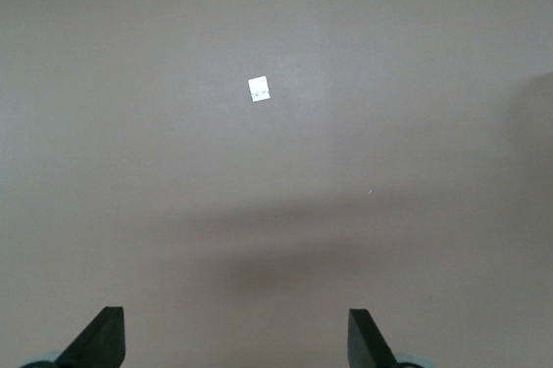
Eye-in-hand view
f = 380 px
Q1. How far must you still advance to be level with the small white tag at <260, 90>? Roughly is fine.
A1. Approx. 37 centimeters.

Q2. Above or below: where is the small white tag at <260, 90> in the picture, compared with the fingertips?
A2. Above.

